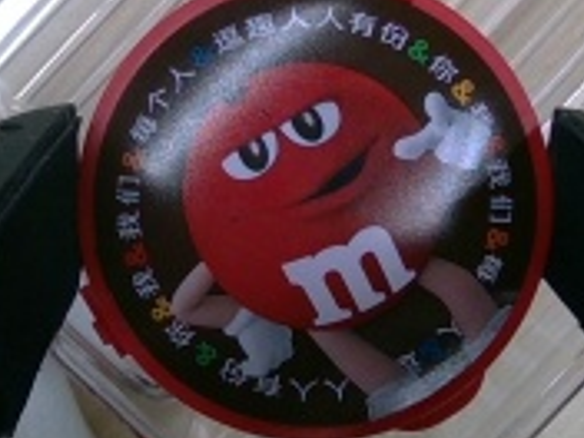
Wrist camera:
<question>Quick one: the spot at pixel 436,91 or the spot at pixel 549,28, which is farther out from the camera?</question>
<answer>spot at pixel 549,28</answer>
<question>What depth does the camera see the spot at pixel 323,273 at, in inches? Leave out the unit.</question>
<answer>3.7</answer>
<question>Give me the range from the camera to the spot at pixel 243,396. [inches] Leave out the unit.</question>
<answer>3.8</answer>
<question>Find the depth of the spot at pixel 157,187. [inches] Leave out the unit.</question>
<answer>3.6</answer>
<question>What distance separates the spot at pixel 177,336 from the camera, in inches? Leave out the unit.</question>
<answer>3.7</answer>
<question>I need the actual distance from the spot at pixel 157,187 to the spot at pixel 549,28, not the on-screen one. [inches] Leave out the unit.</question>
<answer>4.9</answer>
